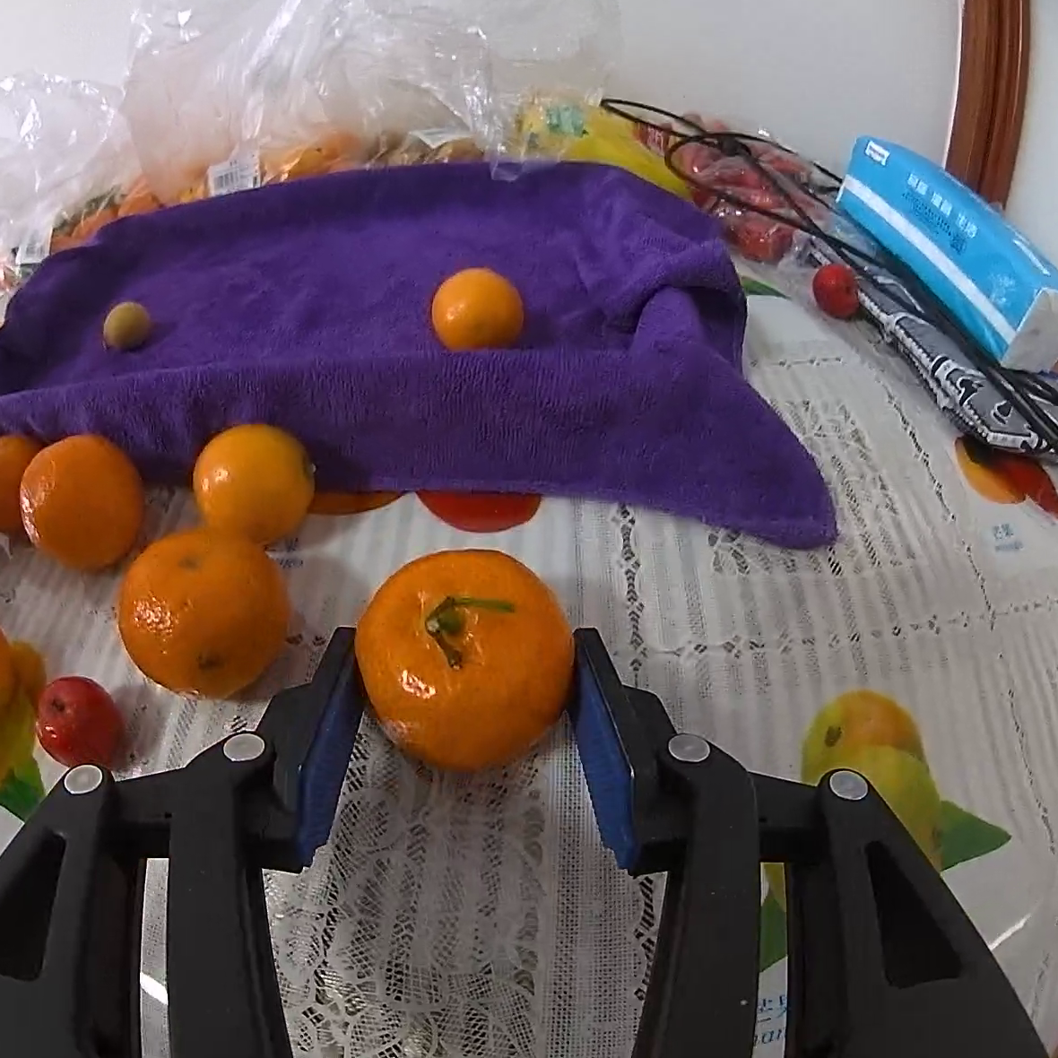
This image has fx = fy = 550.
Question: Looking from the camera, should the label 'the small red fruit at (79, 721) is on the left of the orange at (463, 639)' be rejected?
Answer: no

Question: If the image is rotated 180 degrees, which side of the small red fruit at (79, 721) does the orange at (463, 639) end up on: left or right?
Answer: left

